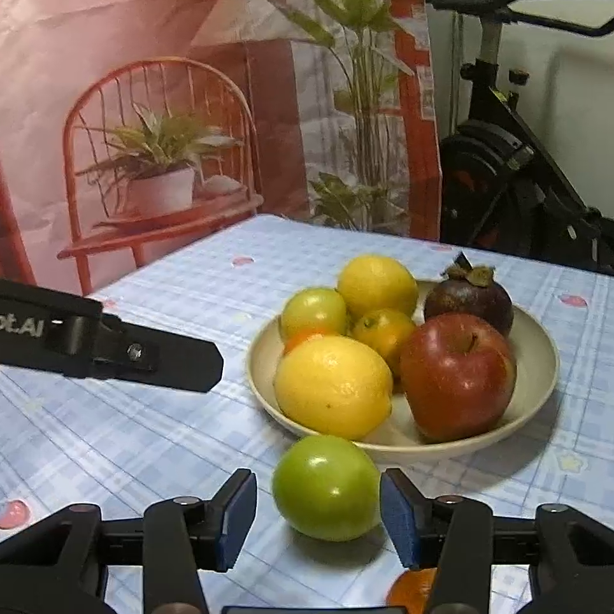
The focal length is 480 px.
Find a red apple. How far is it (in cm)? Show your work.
Location: (458, 368)
Opposite edges: (405, 394), (512, 355)
Apparent span = √((512 − 405)² + (394 − 355)²) = 114 px
Physical span ≈ 5.7 cm
Distance = focal length × physical span / apparent span = 480 × 5.7 / 114 = 24.0 cm
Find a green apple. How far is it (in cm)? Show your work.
Location: (323, 480)
Opposite edges: (325, 435), (325, 539)
Apparent span = 539 − 435 = 104 px
Physical span ≈ 4.4 cm
Distance = focal length × physical span / apparent span = 480 × 4.4 / 104 = 20.3 cm
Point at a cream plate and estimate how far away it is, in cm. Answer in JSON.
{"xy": [542, 376], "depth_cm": 26.6}
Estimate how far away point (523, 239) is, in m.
1.135
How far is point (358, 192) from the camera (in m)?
1.109
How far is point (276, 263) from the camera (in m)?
0.524
